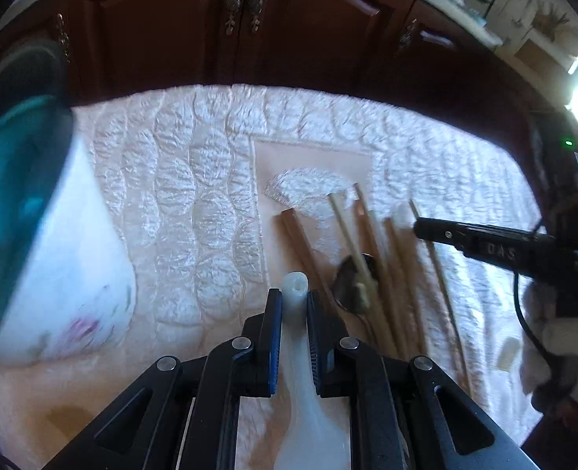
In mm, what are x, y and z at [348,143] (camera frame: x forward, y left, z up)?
(192, -50, 78)

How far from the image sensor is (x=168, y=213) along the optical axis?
15.9cm

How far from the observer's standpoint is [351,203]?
191mm

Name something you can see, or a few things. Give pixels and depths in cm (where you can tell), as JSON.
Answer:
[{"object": "white ceramic soup spoon", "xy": [304, 412], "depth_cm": 11.6}, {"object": "dark metal spoon", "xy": [351, 281], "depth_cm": 16.3}, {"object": "white flower-printed cup", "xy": [60, 274]}]

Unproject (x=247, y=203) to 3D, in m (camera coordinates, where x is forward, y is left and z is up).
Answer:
(0.171, 0.030, 0.023)

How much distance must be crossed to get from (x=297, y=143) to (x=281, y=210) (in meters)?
0.054

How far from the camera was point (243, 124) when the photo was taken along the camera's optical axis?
16.8 centimetres

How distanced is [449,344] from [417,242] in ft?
0.316

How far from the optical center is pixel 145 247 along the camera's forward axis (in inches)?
5.82

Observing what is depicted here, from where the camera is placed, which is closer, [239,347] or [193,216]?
[239,347]

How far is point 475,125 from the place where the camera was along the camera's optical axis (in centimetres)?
60.3

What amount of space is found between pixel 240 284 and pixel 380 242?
11.1 cm

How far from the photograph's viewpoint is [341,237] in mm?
179

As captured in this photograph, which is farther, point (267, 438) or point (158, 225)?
point (158, 225)

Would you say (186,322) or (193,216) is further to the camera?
(193,216)

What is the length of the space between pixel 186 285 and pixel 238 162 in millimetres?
95

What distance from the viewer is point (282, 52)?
45.0cm

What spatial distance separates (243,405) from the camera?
0.371 ft
